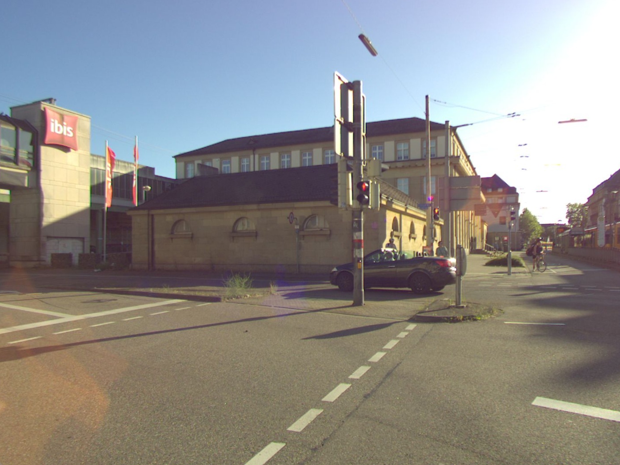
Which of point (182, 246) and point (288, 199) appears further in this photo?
point (182, 246)

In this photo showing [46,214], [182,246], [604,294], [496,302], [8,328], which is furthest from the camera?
[46,214]

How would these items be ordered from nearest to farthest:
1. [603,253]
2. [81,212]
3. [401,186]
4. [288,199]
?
[288,199] < [603,253] < [81,212] < [401,186]

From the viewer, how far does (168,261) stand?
26.3 m

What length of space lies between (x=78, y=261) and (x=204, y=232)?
588 inches

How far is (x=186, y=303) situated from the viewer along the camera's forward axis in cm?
1142

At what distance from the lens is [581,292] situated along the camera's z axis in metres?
12.1

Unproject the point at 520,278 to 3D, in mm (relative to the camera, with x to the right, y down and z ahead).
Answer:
(9012, 1938, 18520)

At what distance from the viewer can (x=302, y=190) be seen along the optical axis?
23.4 m

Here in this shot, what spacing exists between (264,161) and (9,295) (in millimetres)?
41699

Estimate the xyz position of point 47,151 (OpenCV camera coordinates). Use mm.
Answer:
(-18468, -5568, 32345)

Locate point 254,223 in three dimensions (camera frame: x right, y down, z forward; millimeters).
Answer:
(-3616, -559, 29340)

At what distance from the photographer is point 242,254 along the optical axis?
79.2 feet

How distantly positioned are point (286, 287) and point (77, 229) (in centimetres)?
2492

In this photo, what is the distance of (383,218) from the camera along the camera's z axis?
21843 mm

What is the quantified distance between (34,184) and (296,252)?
826 inches

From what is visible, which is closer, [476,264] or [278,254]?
[476,264]

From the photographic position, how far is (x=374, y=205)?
10164 mm

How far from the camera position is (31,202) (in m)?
32.1

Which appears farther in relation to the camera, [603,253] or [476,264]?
[603,253]

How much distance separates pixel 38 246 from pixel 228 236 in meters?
16.0

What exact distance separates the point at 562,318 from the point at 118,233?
54.9 metres

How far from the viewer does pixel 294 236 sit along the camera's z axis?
2281cm
